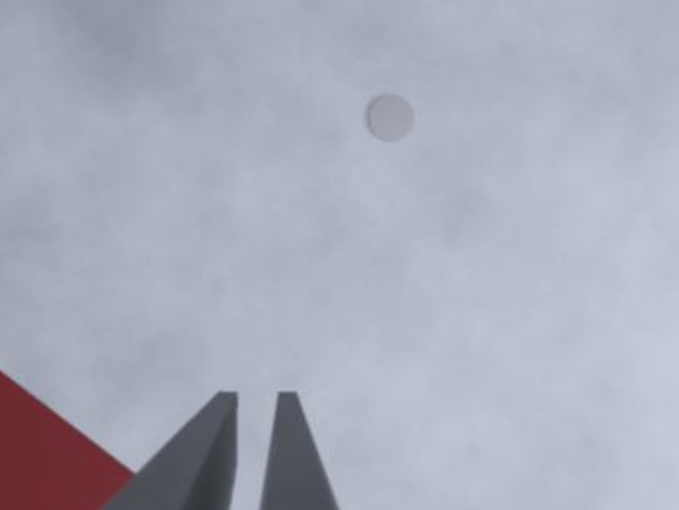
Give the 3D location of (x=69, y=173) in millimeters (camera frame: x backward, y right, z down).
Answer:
(-307, -126, -38)

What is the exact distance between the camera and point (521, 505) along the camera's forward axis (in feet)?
1.121

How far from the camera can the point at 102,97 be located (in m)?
0.305

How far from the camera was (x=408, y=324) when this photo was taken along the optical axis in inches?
12.90

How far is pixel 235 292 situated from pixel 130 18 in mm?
136

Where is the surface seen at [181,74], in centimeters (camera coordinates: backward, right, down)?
(-30.6, -7.4, -8.4)

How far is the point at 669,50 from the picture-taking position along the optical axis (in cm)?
32.3

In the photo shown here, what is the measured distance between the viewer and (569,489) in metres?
0.343

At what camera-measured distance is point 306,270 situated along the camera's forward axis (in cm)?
32.1

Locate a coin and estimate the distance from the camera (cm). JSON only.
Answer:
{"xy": [390, 119], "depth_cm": 31.4}

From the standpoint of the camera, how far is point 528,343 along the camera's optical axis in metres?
0.333

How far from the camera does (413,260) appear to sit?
1.065ft
